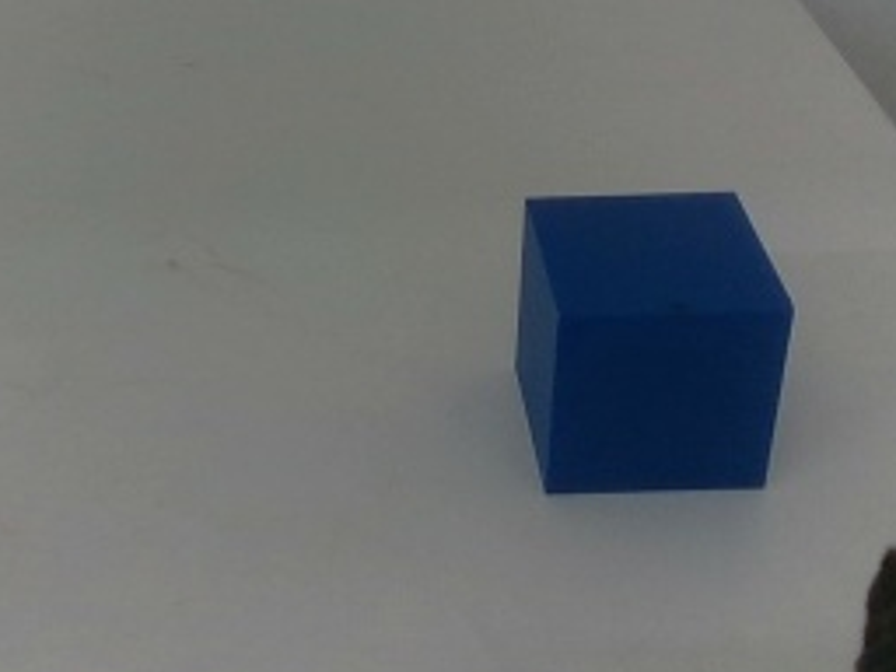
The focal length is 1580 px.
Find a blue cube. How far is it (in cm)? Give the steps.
Pixel: (659, 313)
Edge pixels: (650, 198), (658, 488)
Apparent span = √((658 - 650)² + (488 - 198)²) = 290 px
Physical span ≈ 6.8 cm
Distance from the camera = focal length · physical span / apparent span = 1580 · 6.8 / 290 = 37.0 cm
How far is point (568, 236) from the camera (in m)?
0.367
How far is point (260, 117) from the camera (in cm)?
52.9
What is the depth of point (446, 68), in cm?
56.2
